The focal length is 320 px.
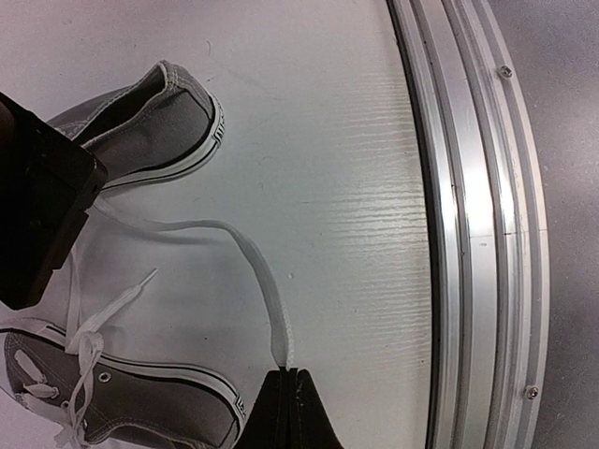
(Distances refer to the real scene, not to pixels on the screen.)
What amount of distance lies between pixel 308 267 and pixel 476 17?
24.6 centimetres

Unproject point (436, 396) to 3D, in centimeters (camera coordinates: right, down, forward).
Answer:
(10.4, 12.7, 18.7)

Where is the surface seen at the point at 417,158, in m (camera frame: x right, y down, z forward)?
(0.087, -0.042, 0.206)

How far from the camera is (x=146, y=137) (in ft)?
0.549

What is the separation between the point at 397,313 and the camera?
0.197m

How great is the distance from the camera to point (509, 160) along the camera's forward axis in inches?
7.37

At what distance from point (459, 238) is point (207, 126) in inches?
6.98

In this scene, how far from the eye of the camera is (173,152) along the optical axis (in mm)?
184

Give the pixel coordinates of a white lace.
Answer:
[265,276]

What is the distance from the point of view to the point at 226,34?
226 mm

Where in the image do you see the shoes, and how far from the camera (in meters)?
(140, 402), 0.152 meters

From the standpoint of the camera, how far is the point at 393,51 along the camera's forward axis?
215mm

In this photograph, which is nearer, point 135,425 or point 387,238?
point 135,425

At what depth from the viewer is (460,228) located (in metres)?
0.189

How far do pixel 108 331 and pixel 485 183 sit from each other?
297mm

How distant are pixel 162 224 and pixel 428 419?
0.242 m

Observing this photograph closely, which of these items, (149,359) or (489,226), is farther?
(149,359)

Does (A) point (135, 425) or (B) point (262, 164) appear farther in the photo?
(B) point (262, 164)

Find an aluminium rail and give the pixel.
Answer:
(468, 224)

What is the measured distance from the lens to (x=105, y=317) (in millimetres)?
211
